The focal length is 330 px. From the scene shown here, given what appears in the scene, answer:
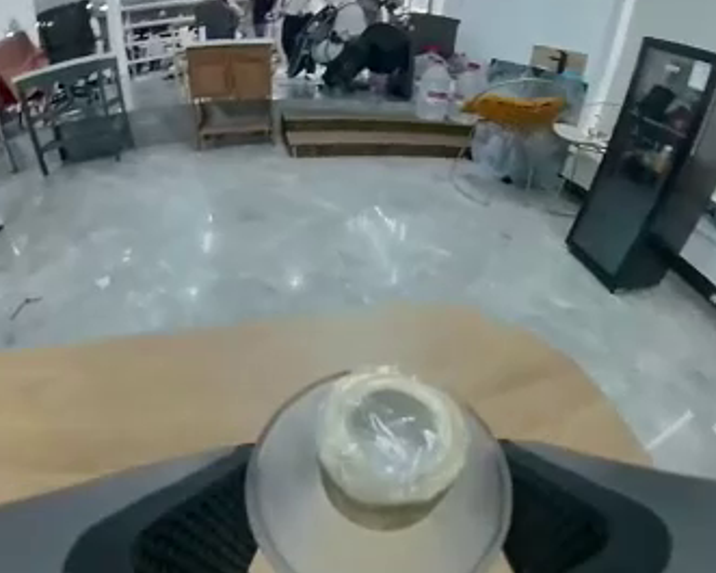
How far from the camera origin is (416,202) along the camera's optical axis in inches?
59.08

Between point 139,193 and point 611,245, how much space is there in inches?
80.85

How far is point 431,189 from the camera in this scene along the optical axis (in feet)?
5.385

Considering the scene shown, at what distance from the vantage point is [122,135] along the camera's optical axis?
1712 mm

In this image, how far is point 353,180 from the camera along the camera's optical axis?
1635mm

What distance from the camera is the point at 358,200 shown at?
4.833 ft

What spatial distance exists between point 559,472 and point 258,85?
2.166 metres

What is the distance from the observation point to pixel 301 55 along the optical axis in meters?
2.367

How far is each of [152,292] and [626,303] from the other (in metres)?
1.668

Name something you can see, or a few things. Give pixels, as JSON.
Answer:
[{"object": "clear container", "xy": [377, 463]}]

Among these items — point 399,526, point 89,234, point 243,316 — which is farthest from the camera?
point 89,234

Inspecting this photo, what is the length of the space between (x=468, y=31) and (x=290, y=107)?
158.5cm

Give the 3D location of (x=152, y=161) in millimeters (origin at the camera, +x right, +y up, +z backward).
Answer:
(-1223, 748, -1681)

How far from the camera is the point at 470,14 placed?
6.716 feet

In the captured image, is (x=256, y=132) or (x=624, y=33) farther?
(x=256, y=132)

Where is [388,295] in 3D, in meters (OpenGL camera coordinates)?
(0.093, -0.027, -0.995)

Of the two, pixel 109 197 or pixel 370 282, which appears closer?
pixel 370 282

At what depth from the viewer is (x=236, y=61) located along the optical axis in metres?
1.578
